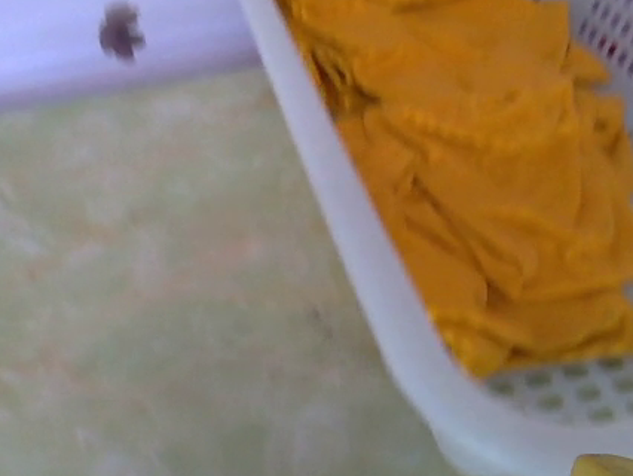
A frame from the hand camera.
Work out which of the surface at 52,469 and the mustard shirt at 483,159 is closer to the camera. Tell me briefly. the surface at 52,469
What's the distance to the surface at 39,460 from the camera position? Tell me briefly. 21.7 cm from the camera.
Is the surface at 419,69 in excess of 80 cm from the lens? no
Need depth of the surface at 601,403 from the camera. Tell me briefly. About 22.9 cm from the camera.
Pick the farther one: the surface at 219,467 or the surface at 615,268. Answer in a sentence. The surface at 615,268 is the farther one.
depth of the surface at 363,412
Answer in a sentence. Its depth is about 23.2 cm.
